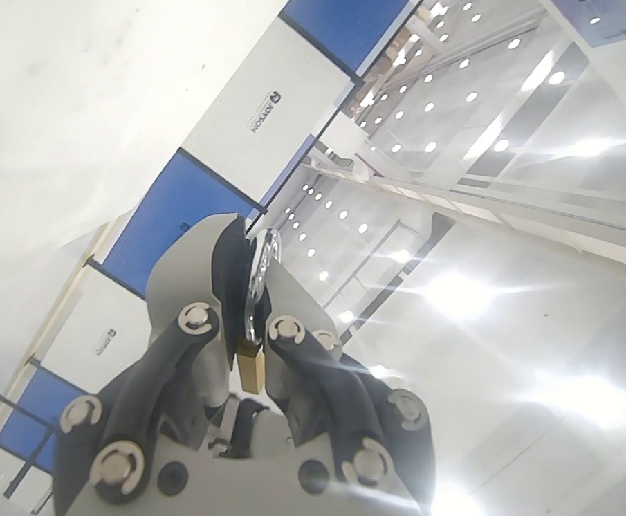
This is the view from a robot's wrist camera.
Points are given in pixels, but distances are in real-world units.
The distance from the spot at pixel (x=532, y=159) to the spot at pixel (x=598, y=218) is 1.21 metres.
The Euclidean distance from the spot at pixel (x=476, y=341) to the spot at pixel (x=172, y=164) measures 4.85 metres.
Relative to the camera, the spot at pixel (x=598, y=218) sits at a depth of 4.49 metres.
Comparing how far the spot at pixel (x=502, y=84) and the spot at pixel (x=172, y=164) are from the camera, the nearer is the spot at pixel (x=172, y=164).
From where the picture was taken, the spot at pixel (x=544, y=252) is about 5.24 metres away.
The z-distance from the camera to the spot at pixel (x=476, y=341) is 5.28 metres.
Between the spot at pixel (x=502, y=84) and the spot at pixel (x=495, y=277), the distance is 3.03 metres.
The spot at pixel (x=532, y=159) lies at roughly 5.18 metres from the camera.
